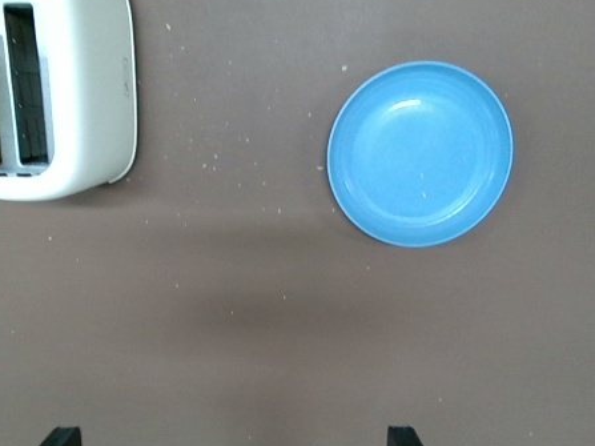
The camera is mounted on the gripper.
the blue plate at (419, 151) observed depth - 56.8 cm.
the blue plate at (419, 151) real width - 19.7 cm.
